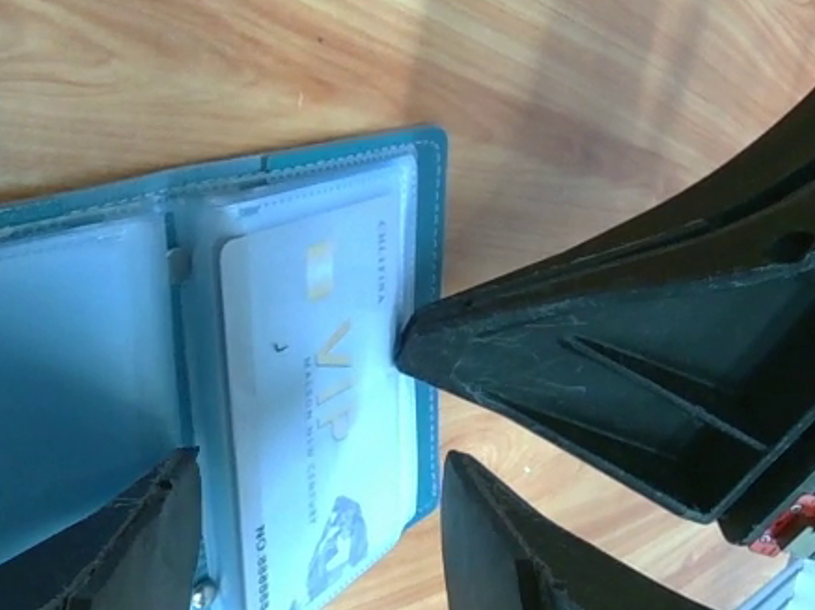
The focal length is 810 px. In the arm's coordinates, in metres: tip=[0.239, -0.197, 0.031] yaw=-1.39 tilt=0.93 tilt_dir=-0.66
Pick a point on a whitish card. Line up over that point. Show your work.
Whitish card: at (304, 420)
Where the gripper would land: (274, 446)
Offset right in the image ≈ 0.009 m
Offset up in the image ≈ 0.002 m
Image right, in the arm's axes = (cos(yaw), sin(yaw)) = (cos(-1.39), sin(-1.39)) = (0.180, -0.984)
Image up, in the arm's axes = (-sin(yaw), cos(yaw)) = (0.984, 0.180)
Move = offset right × image right + offset up × image up = 0.009 × (0.180, -0.984) + 0.002 × (0.984, 0.180) = (0.004, -0.008) m
New position = tip + move = (0.239, -0.197) + (0.004, -0.008) = (0.243, -0.205) m
Distance to move = √(0.004² + (-0.008)²) = 0.009 m
Lined up before moving (within 0.02 m)? 0.009 < 0.02, so yes
